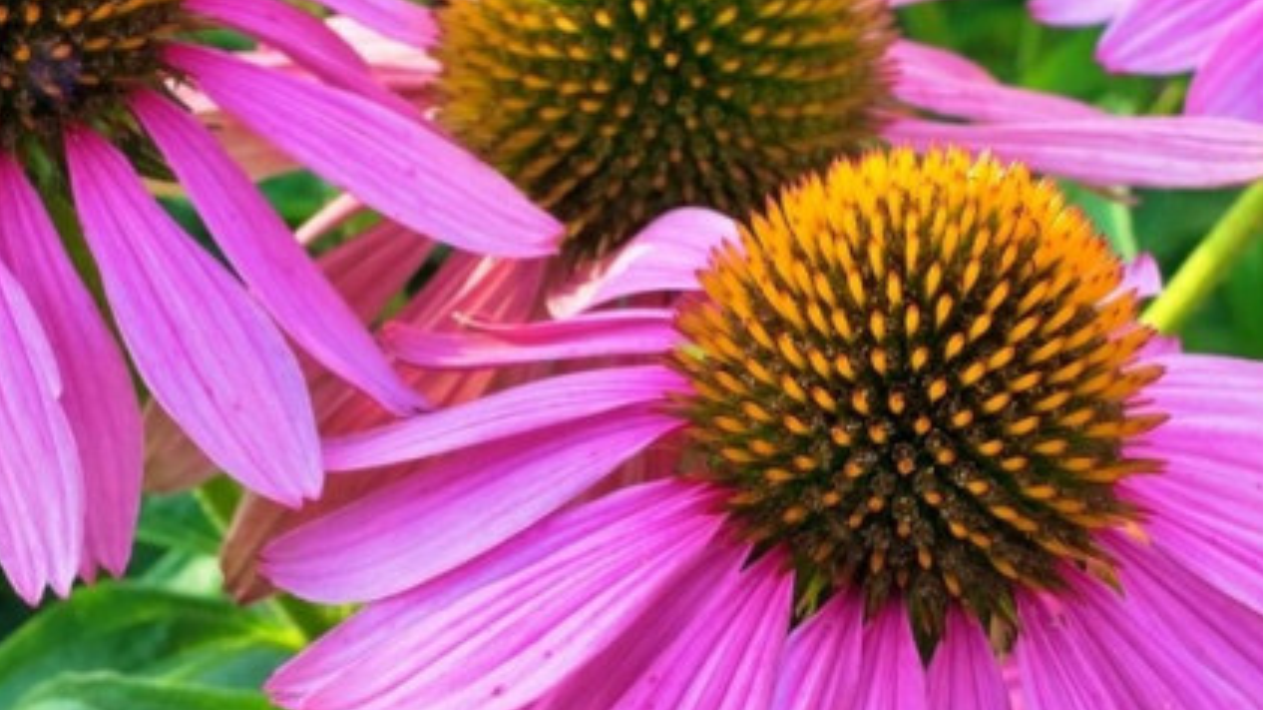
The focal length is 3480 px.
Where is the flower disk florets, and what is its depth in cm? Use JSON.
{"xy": [917, 384], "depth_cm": 25.9}
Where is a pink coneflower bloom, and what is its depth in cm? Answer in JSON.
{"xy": [890, 627], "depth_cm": 25.2}
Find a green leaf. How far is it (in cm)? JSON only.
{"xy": [19, 681], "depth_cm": 29.8}
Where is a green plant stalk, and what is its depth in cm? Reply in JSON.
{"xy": [1225, 247], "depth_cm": 31.0}
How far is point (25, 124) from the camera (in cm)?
26.7
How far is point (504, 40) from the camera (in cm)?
29.1
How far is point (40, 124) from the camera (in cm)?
26.8
